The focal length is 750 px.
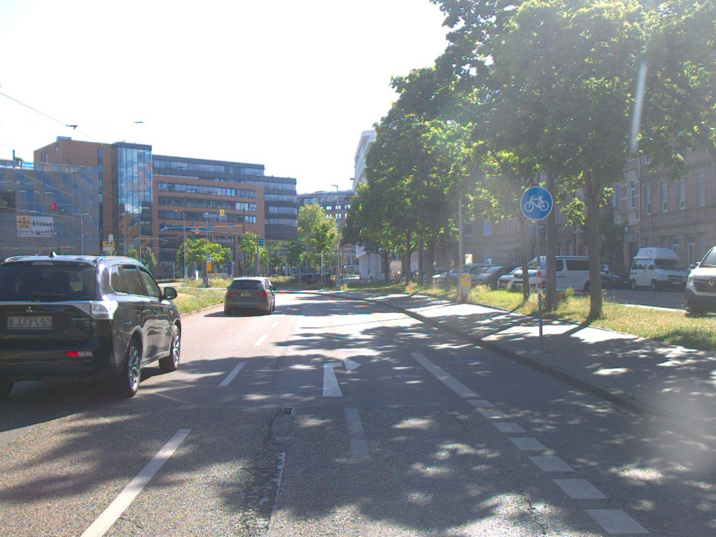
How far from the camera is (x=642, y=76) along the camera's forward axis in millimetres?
11775

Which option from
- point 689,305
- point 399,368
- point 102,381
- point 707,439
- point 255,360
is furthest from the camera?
point 689,305

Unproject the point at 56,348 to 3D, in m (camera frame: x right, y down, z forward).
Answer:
(-3.10, 0.79, 7.74)

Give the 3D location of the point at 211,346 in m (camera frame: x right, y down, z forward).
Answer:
(-3.24, 1.64, 16.65)

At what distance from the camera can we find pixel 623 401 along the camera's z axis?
356 inches

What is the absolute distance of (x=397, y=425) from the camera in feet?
25.2

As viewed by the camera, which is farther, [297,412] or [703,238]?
[703,238]

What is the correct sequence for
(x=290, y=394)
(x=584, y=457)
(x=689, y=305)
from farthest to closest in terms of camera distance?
1. (x=689, y=305)
2. (x=290, y=394)
3. (x=584, y=457)

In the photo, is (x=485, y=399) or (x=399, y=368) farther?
(x=399, y=368)

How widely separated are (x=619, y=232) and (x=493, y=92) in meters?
41.4

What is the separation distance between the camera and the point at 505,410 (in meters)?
8.52

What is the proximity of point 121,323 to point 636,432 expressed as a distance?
5593mm

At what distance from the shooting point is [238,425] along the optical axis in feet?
25.3

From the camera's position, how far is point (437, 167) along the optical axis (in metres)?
41.4

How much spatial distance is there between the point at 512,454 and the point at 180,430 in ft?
10.8

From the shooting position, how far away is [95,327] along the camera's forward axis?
26.2 ft

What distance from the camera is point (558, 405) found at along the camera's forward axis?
8.87m

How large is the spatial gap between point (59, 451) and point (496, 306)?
22714 mm

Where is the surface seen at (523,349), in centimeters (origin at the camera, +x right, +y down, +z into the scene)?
(323, 150, 1451)

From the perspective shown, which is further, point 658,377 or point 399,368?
point 399,368

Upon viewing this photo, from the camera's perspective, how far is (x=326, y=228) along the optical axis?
72601mm

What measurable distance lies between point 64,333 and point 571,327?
1346 centimetres

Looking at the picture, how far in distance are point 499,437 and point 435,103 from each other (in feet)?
48.0
